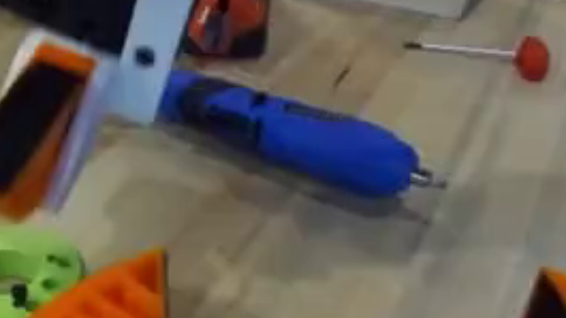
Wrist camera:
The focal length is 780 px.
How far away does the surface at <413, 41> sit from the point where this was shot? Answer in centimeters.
approx. 78.7 centimeters
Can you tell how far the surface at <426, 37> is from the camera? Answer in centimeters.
approx. 80.0 centimeters
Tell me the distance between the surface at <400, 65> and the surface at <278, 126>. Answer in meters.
approx. 0.233 meters
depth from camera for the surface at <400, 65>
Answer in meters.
approx. 0.739 meters
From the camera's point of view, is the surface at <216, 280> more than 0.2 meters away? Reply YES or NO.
YES
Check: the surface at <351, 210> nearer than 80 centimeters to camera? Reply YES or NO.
YES
